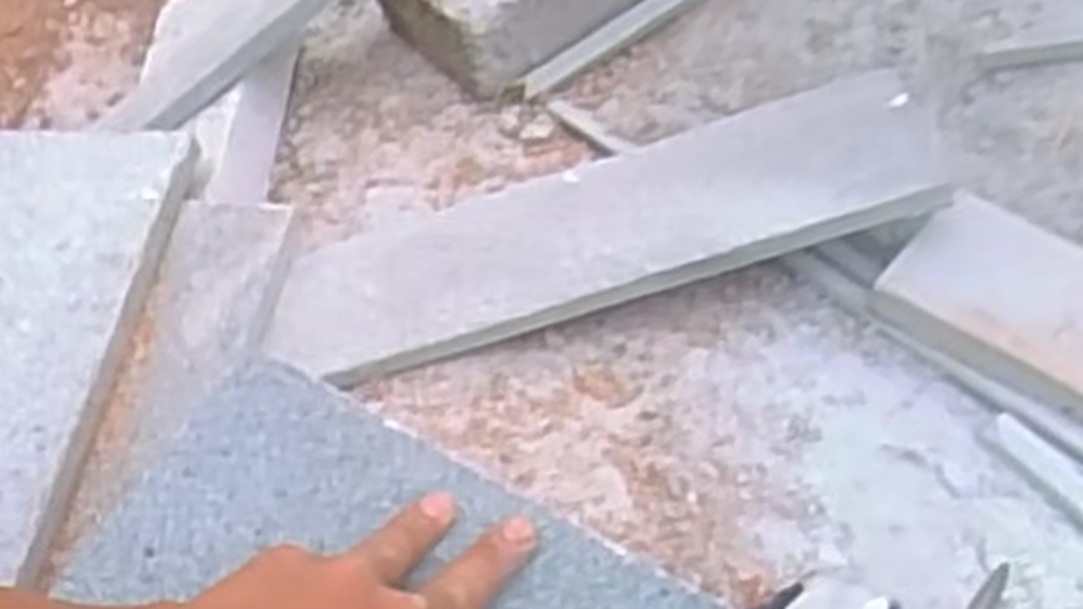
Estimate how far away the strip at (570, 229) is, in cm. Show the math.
Edges: (269, 333), (936, 133)
True size ≈ 32.2 cm
Size in the image = sqrt((936 - 269)^2 + (333 - 133)^2) = 696 px
Focal length ≈ 1430 px
Distance = focal length * true size / size in the image = 1430 * 32.2 / 696 = 66.2 cm
